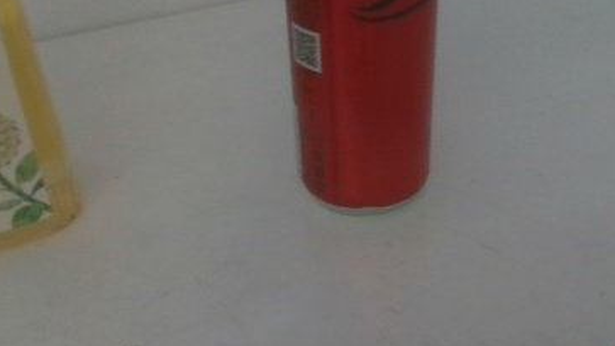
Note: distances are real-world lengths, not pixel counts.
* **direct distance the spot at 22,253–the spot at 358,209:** 137 mm
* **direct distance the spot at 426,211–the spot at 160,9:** 276 mm
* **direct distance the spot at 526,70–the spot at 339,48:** 188 mm
